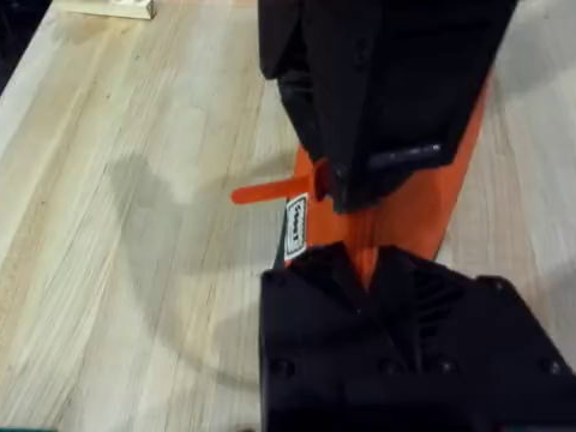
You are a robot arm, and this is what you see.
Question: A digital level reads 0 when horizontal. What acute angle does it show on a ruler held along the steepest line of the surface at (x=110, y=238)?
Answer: Approximately 0°.

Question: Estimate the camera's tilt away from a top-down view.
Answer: Approximately 31°.

